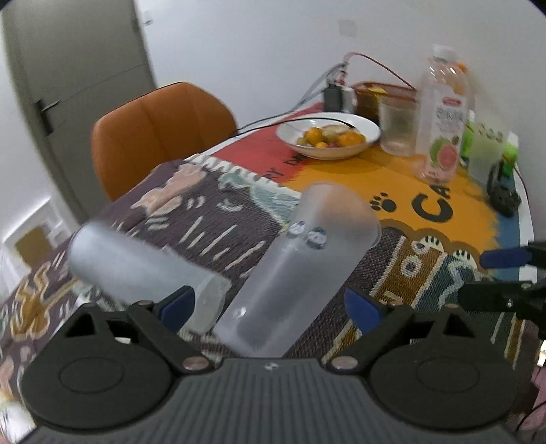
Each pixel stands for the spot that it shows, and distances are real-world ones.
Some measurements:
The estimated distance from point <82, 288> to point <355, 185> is 42.3 centimeters.
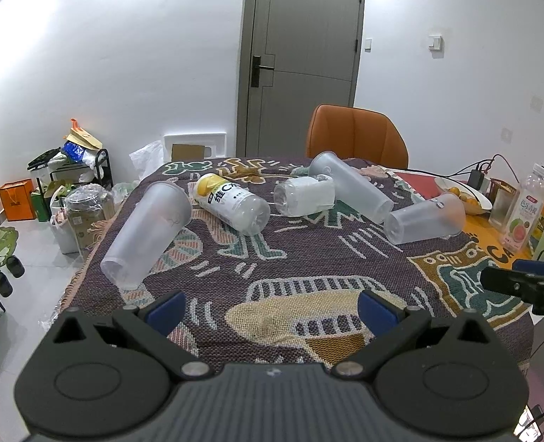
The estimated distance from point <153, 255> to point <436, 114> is 132.4 centimeters.
